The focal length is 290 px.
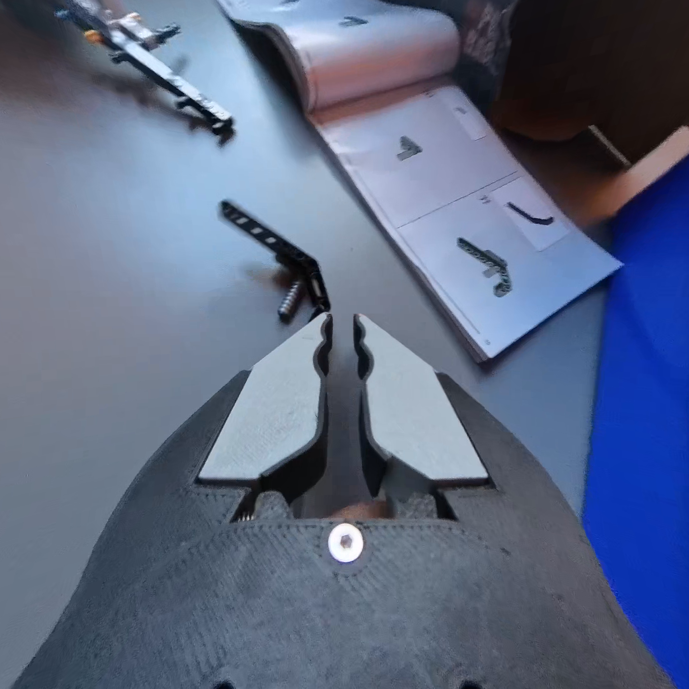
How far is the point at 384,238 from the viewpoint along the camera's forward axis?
183 millimetres

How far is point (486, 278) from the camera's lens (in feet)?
0.595

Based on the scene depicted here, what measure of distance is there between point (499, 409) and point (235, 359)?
14.6 centimetres

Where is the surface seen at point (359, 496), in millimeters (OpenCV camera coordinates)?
(7, 72, 138)

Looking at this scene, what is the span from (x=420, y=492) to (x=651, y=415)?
14.6 cm

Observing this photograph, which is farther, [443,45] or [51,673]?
[443,45]

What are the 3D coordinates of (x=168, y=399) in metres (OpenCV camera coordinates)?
(-0.084, 0.026, 0.138)

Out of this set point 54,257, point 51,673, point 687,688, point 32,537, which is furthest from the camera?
point 54,257

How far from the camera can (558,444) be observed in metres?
0.160

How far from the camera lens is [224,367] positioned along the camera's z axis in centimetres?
14.6

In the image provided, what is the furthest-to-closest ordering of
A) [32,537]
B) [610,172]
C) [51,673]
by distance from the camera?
1. [610,172]
2. [32,537]
3. [51,673]

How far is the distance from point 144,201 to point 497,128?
258 mm

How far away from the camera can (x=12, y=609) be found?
4.30 inches

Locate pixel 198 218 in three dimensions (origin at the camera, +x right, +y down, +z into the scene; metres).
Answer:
(-0.084, -0.073, 0.167)

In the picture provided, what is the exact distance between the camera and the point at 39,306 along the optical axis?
141mm

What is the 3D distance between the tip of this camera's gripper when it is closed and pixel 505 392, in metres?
0.101

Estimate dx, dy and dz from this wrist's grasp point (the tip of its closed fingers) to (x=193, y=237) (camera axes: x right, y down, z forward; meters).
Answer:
(-0.085, -0.046, 0.011)

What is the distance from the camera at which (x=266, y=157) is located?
0.186m

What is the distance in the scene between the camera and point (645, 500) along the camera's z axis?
124 mm

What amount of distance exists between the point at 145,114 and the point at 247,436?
223 mm

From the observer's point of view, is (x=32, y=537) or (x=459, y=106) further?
(x=459, y=106)

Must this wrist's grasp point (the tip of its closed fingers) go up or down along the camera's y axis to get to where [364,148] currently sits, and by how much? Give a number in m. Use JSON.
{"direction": "up", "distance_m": 0.117}

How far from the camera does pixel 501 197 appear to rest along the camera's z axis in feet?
0.666

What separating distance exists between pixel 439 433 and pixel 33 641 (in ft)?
0.554

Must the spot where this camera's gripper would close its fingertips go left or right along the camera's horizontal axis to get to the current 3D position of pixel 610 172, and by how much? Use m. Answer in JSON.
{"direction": "right", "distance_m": 0.214}

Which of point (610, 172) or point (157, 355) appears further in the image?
point (610, 172)

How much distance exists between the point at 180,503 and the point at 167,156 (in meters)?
0.201
